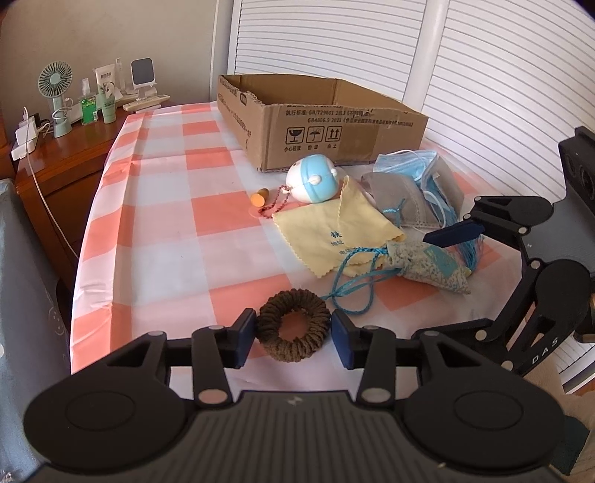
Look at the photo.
If objects in the photo were listed from top to bottom, which of the blue-and-white ball toy or the springy brown scrunchie would come earlier? The blue-and-white ball toy.
Pulled directly away from the camera, would the blue-and-white ball toy lead the way ahead of the springy brown scrunchie? Yes.
